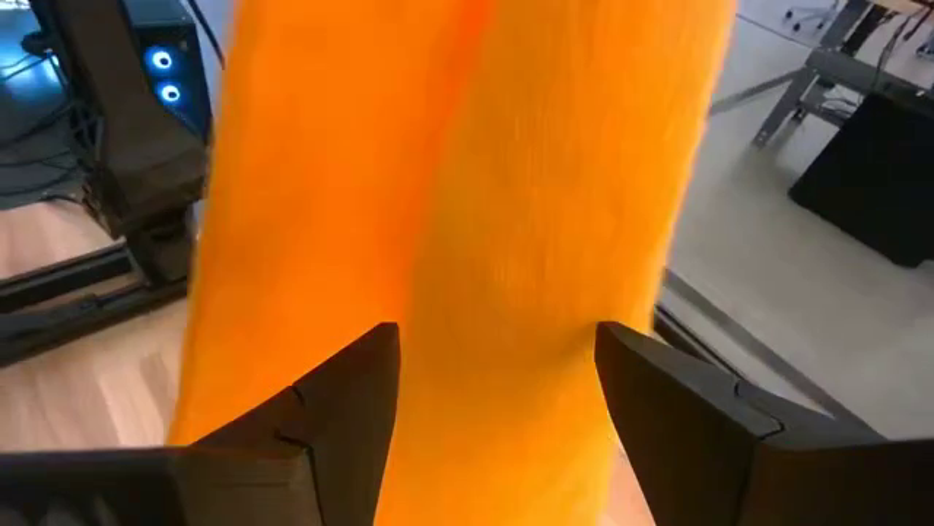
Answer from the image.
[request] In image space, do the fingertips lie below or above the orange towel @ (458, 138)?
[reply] Below.
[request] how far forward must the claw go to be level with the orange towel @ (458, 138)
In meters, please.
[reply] 0.015 m.
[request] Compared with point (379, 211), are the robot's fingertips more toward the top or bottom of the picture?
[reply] Bottom.
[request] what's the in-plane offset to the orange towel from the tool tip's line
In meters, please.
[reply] Left by 0.012 m, then up by 0.044 m.
